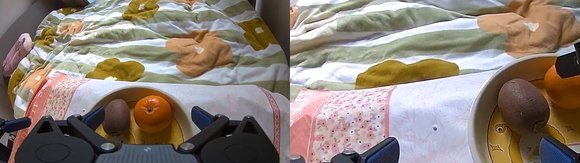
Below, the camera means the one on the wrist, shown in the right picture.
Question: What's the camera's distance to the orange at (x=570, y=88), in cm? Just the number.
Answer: 25.9

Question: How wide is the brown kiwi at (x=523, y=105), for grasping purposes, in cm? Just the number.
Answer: 4.9

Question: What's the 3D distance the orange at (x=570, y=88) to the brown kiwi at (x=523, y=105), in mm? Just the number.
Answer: 57

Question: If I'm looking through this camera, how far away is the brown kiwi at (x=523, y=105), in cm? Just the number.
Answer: 25.1

